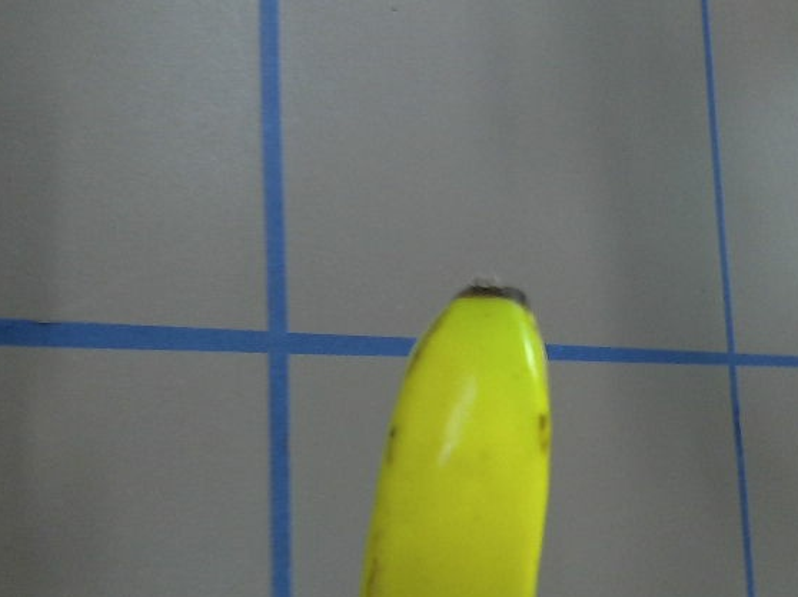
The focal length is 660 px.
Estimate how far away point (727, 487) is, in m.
0.506
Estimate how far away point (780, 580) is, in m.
0.536
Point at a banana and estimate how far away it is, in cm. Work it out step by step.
Location: (456, 529)
Edges: (382, 463), (549, 481)
Size in the image = √((549 − 382)² + (481 − 463)²) = 168 px
Physical size ≈ 3.3 cm
Depth = focal length × physical size / size in the image = 660 × 3.3 / 168 = 13.0 cm
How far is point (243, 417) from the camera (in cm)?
29.2
